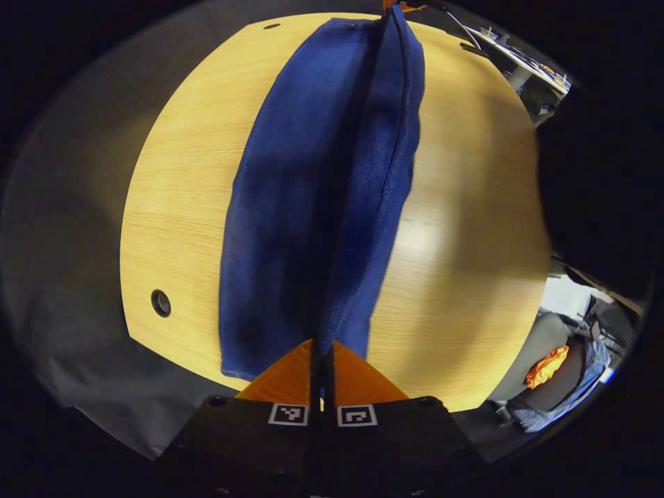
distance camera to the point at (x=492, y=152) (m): 0.21
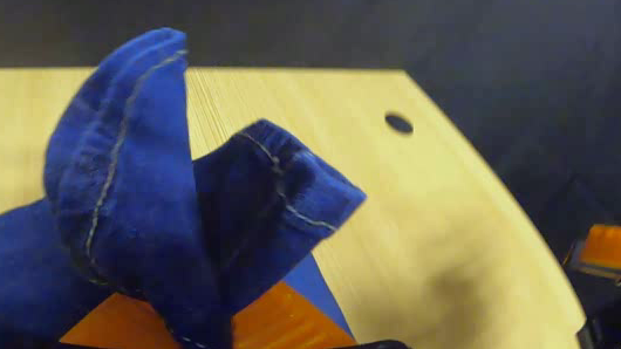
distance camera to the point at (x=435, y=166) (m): 0.48
